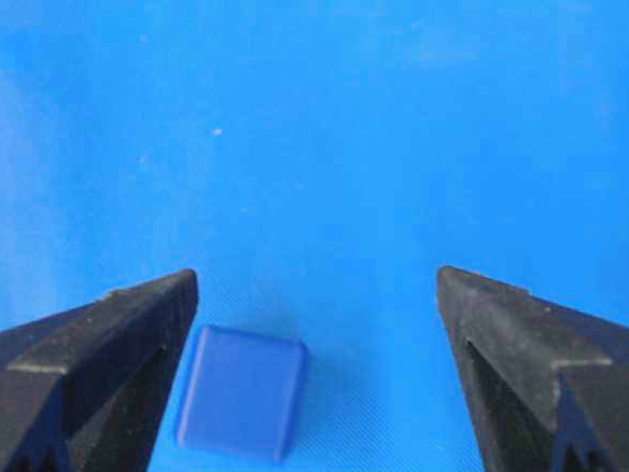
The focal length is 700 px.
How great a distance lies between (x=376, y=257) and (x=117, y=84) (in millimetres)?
130

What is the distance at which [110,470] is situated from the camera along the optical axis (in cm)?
11.4

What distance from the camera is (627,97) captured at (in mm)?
284

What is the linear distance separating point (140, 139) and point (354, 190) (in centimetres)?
9.1

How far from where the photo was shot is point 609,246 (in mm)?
270

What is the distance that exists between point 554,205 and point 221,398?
0.15 meters

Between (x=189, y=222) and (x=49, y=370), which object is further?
(x=189, y=222)

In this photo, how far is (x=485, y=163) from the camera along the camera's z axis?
0.922 ft

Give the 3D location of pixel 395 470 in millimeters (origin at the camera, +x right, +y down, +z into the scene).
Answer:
(30, 86, 256)

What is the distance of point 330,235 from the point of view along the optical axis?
27.6cm

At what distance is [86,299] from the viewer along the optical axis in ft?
0.91

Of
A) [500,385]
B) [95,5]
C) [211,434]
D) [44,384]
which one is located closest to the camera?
[44,384]

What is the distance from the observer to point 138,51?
29.7 cm

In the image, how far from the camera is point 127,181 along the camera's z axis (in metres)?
0.29

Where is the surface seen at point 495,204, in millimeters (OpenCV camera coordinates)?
(72, -13, 276)

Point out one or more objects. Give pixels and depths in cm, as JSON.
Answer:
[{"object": "blue block", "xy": [241, 392], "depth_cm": 23.6}]

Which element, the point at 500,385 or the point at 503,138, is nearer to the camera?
the point at 500,385

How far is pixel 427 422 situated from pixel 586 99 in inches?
5.72
